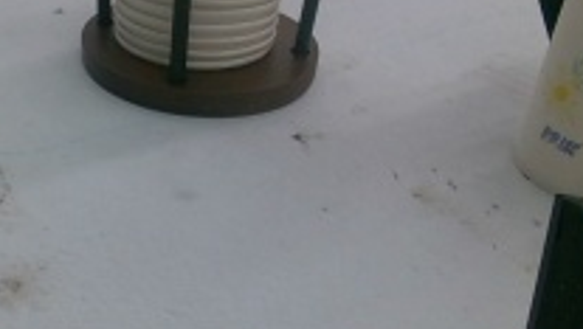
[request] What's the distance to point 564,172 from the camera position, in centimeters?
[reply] 24 cm.
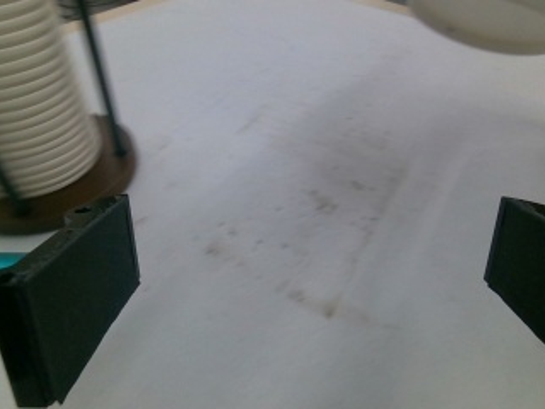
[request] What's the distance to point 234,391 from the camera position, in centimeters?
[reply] 15 cm.
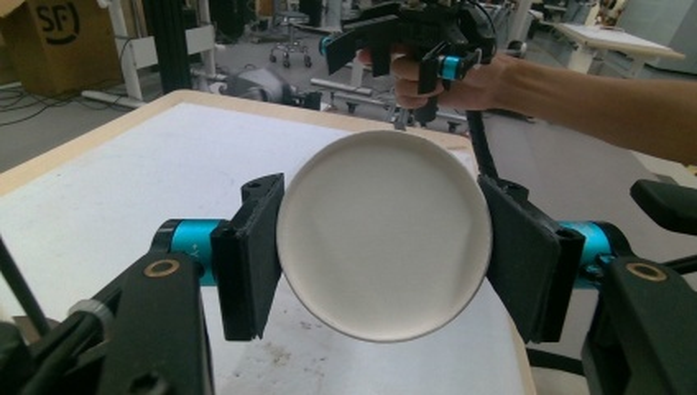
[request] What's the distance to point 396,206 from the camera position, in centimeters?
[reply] 10 cm.
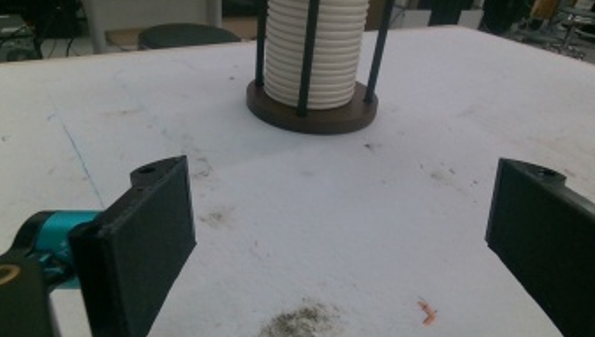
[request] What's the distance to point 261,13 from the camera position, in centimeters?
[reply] 29 cm.
